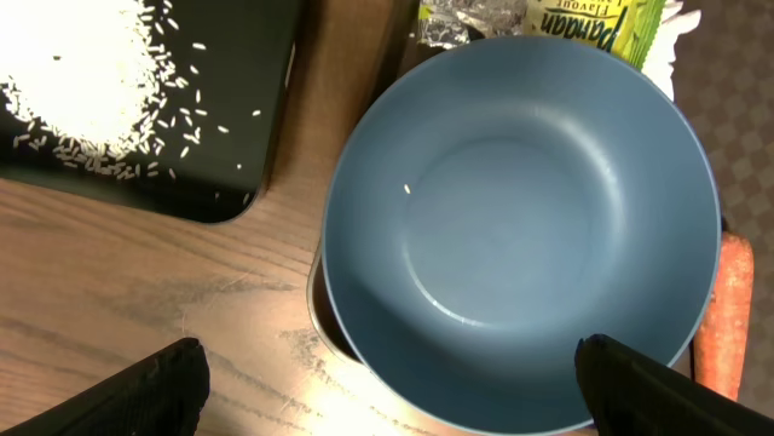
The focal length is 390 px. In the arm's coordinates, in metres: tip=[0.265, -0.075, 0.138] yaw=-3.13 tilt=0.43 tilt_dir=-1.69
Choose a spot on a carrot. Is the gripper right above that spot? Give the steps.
Carrot: at (721, 334)
Going straight down, the gripper lands at: (374, 269)
Gap right in the image ~ 0.206 m
Gap up in the image ~ -0.037 m
Image right, in the arm's axes = (cos(yaw), sin(yaw)) = (cos(-3.13), sin(-3.13)) = (-1.000, -0.012)
Image up, in the arm's axes = (-sin(yaw), cos(yaw)) = (0.012, -1.000)
Move = gap right * image right + gap up * image up = 0.206 * (-1.000, -0.012) + (-0.037) * (0.012, -1.000) = (-0.206, 0.035) m
New position = tip + move = (0.265, -0.075) + (-0.206, 0.035) = (0.059, -0.040) m
Distance to move = sqrt((-0.206)**2 + 0.035**2) = 0.209 m
Lined up (within 0.02 m)? 0.209 >= 0.02, so no
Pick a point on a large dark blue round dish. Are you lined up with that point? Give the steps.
Large dark blue round dish: at (523, 229)
Going straight down, the gripper lands at: (374, 269)
Gap right in the image ~ 0.091 m
Gap up in the image ~ 0.023 m
Image right, in the arm's axes = (cos(yaw), sin(yaw)) = (cos(-3.13), sin(-3.13)) = (-1.000, -0.012)
Image up, in the arm's axes = (-sin(yaw), cos(yaw)) = (0.012, -1.000)
Move = gap right * image right + gap up * image up = 0.091 * (-1.000, -0.012) + 0.023 * (0.012, -1.000) = (-0.091, -0.024) m
New position = tip + move = (0.265, -0.075) + (-0.091, -0.024) = (0.174, -0.099) m
Distance to move = sqrt((-0.091)**2 + (-0.024)**2) = 0.094 m
Lined up (within 0.02 m)? 0.094 >= 0.02, so no
